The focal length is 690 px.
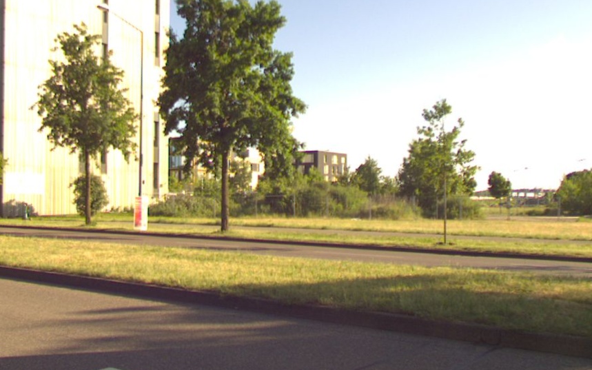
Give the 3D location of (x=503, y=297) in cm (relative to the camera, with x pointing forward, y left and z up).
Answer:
(831, -239, -127)

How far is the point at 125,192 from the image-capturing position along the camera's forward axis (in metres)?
62.2

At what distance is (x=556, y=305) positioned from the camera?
301 inches

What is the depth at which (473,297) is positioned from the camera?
26.2 feet

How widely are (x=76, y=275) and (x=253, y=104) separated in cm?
1770

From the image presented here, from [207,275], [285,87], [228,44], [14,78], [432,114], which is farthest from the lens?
[14,78]

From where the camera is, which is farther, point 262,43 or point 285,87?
point 285,87

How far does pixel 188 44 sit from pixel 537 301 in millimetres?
23047

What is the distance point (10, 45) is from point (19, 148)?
8.06 meters

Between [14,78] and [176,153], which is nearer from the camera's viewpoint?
[176,153]

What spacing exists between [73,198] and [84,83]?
85.6 ft

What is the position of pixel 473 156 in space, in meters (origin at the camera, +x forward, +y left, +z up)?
(23.35, -5.78, 0.94)

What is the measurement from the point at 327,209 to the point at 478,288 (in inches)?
2046

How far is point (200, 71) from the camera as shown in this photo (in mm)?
28237

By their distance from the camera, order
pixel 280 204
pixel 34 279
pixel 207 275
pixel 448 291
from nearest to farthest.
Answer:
pixel 448 291 < pixel 207 275 < pixel 34 279 < pixel 280 204

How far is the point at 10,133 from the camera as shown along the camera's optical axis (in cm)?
5260

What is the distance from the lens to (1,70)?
52397mm

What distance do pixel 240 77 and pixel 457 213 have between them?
41.4m

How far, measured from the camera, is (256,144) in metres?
27.1

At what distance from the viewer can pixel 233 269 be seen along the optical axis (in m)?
11.0

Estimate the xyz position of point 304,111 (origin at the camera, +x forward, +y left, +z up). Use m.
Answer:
(29.34, -0.33, 3.01)

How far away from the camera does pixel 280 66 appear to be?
101ft
